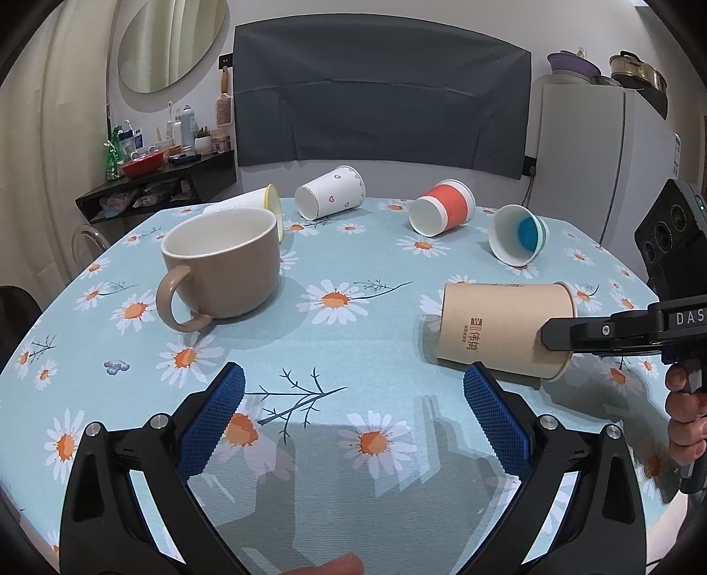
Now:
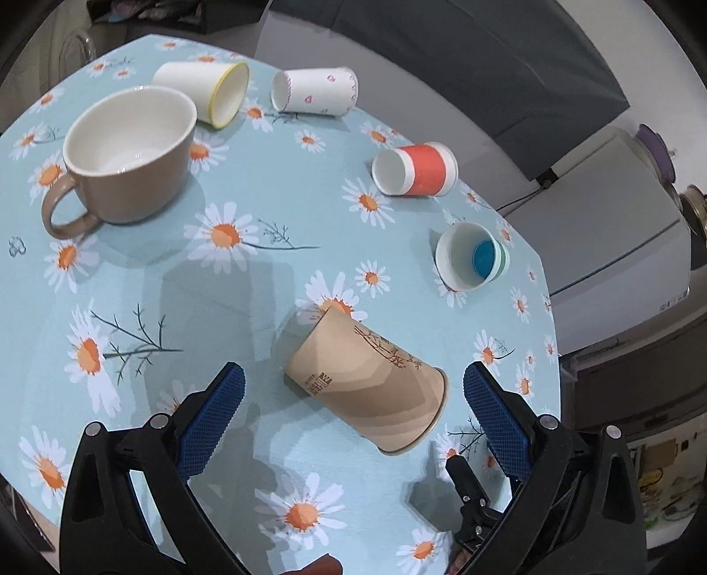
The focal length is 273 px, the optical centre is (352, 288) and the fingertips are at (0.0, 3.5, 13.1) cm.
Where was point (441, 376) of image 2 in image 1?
[564, 288]
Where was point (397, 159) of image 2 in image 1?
[426, 203]
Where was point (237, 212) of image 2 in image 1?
[334, 284]
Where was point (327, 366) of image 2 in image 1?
[471, 312]
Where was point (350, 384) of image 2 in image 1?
[499, 315]
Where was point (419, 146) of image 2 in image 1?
[434, 189]
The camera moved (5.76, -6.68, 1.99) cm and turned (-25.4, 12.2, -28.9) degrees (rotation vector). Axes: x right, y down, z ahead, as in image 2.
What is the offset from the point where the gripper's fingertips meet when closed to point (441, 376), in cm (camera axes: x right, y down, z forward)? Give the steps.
Match in image 1: (564, 288)
Lens distortion: too large to triangulate
Depth ≈ 15.7 cm
Right of the camera ≈ 5.5 cm
Down from the camera ≈ 5.5 cm
From the fingertips = (right, down, depth) - fingertips = (5.5, 5.5, 15.7) - (0.0, 3.5, 13.1) = (5.5, 2.0, 2.6) cm
Would the fingertips close on that exact spot? no
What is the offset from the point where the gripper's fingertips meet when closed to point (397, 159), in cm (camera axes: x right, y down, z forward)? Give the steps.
Match in image 1: (426, 203)
Lens distortion: too large to triangulate
Depth ≈ 26.7 cm
Right of the camera ≈ 4.8 cm
Down from the camera ≈ -13.8 cm
From the fingertips = (right, down, depth) - fingertips = (4.8, -13.8, 26.7) - (0.0, 3.5, 13.1) = (4.8, -17.3, 13.6) cm
Would the fingertips close on that exact spot? no
